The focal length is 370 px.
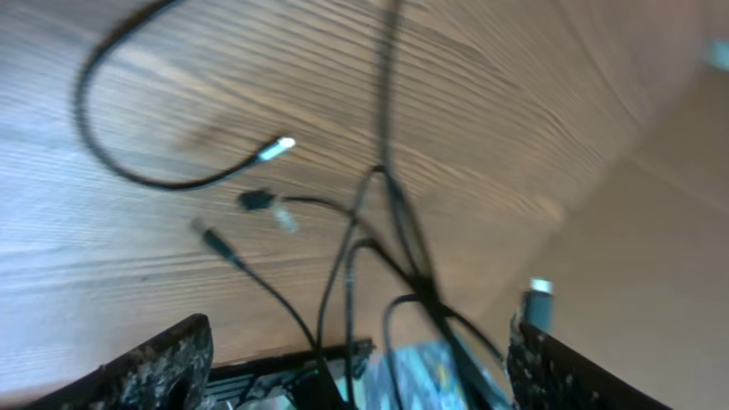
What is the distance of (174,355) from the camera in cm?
7.7

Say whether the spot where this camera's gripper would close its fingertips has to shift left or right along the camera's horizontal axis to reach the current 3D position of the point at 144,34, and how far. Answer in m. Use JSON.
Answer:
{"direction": "left", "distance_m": 0.134}

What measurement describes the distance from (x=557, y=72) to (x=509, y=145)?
0.108m

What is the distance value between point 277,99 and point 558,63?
0.369 meters

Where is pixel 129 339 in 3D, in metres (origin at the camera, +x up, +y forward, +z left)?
(-0.137, 0.374, 0.241)

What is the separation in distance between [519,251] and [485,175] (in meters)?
0.357

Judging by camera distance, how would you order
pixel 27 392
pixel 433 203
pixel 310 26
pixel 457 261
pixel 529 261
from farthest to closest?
pixel 529 261 > pixel 457 261 > pixel 433 203 > pixel 27 392 > pixel 310 26

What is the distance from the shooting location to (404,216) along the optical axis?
0.497m

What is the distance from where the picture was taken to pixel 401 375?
1136 mm

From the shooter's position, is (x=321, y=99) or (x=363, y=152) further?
(x=363, y=152)

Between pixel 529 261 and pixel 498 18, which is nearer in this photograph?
pixel 498 18

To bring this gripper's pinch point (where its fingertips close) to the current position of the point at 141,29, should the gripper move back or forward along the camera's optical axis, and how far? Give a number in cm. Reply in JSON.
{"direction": "forward", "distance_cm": 12.5}

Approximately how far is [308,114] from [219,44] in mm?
91

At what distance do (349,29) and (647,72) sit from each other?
0.579 metres

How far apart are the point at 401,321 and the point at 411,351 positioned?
0.464m

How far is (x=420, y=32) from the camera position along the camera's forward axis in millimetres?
327

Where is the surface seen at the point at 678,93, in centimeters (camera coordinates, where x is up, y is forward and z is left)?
(22.4, 73.2, -62.5)

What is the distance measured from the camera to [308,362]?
0.571 m

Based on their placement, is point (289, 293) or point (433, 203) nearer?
point (289, 293)

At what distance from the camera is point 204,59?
0.818 ft

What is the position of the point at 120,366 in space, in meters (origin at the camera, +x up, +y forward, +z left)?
(-0.028, 0.065, 0.043)

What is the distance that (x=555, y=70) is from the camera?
0.468 meters

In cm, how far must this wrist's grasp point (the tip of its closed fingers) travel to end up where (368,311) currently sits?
53.6

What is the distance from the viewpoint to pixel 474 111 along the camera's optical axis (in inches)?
17.12

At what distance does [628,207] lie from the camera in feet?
2.533

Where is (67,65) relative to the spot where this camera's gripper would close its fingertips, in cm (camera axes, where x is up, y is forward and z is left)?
(11.5, 11.8, 17.2)

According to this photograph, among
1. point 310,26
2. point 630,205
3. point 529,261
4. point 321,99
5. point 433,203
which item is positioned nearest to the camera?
point 310,26
